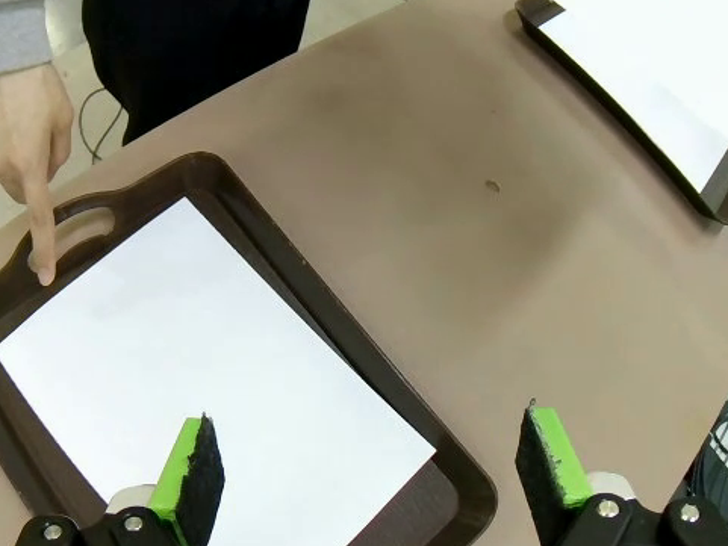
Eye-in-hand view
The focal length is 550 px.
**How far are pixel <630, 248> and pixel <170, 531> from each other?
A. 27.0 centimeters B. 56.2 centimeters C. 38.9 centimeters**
B

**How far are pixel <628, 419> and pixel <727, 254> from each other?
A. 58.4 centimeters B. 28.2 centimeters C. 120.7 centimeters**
B

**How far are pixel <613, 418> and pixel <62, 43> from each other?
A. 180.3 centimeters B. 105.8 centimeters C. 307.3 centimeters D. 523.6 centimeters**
A

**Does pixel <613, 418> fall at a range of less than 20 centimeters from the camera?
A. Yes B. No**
B

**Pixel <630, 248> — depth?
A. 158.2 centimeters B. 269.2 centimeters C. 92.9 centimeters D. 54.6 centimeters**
D

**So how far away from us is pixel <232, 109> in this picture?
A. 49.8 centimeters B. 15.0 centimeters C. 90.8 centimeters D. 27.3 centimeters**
A

